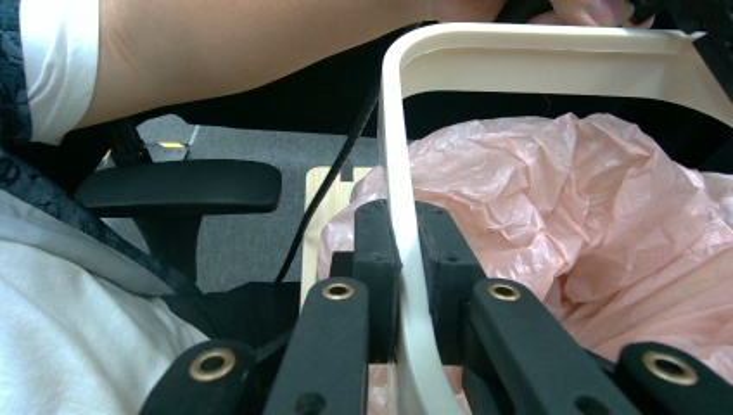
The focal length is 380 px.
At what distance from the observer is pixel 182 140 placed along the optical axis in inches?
63.02

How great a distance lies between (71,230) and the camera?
35.9 cm

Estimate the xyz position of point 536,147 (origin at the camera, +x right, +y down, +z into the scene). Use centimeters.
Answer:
(8.9, -3.1, 19.5)

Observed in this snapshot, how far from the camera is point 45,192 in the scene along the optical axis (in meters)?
0.36

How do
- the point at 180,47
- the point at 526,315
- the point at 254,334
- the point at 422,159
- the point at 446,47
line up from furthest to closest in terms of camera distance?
the point at 254,334, the point at 180,47, the point at 422,159, the point at 446,47, the point at 526,315

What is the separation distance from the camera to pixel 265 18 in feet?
0.88

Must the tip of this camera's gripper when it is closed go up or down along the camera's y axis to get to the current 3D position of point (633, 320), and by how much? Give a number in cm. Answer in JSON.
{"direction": "down", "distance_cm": 5.6}

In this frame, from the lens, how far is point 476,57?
0.541ft

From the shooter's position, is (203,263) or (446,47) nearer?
(446,47)

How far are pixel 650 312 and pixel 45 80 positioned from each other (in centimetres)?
44.0

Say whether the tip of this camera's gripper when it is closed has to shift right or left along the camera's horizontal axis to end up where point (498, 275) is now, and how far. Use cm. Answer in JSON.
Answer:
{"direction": "right", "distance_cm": 5.5}

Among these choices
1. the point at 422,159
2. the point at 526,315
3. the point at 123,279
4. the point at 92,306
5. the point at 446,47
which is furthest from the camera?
the point at 123,279

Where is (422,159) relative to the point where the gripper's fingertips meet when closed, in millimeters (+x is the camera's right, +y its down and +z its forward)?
(21, -31, 83)

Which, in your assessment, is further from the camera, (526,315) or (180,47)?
(180,47)

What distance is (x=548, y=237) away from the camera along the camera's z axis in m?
0.19

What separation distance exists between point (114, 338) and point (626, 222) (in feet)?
1.34

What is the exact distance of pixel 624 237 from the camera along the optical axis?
19.5 centimetres

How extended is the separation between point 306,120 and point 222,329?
1.21 m

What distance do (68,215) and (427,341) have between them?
1.411 feet

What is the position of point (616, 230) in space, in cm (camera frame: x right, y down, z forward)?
(13.2, 1.3, 19.7)

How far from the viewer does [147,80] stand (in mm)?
308

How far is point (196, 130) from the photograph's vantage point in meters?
1.67

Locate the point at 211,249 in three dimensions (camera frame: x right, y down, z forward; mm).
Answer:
(-517, 144, 1260)

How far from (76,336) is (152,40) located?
0.25 meters

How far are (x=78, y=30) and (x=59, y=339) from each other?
0.24 metres

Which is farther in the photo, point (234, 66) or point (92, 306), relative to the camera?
point (92, 306)

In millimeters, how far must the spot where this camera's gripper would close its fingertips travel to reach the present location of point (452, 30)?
95
